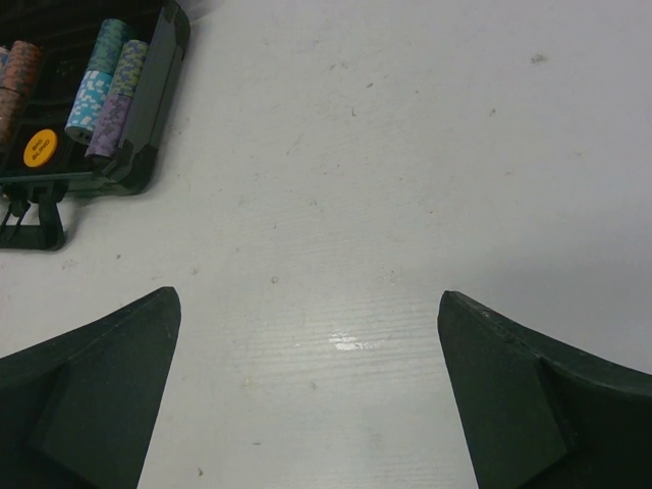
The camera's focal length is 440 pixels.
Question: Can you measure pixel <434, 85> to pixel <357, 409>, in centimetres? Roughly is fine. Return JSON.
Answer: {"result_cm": 26}

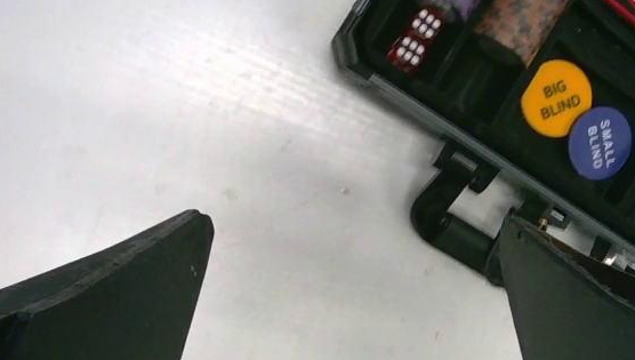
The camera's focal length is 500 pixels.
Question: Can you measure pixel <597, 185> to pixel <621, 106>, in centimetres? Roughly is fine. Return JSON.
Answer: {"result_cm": 6}

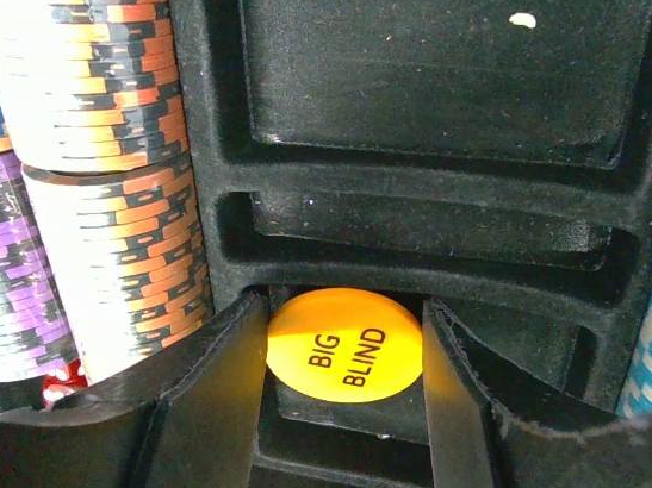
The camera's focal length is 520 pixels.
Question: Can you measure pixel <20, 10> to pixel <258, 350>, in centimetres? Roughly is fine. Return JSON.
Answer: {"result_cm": 9}

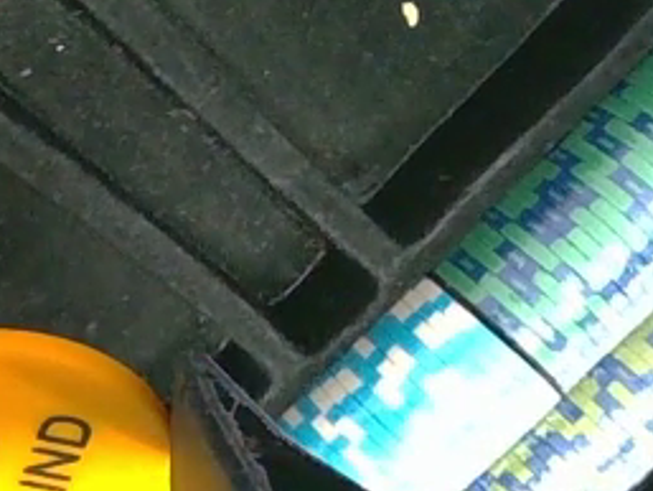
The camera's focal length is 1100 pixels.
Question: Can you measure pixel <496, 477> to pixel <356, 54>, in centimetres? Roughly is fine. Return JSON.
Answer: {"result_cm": 10}

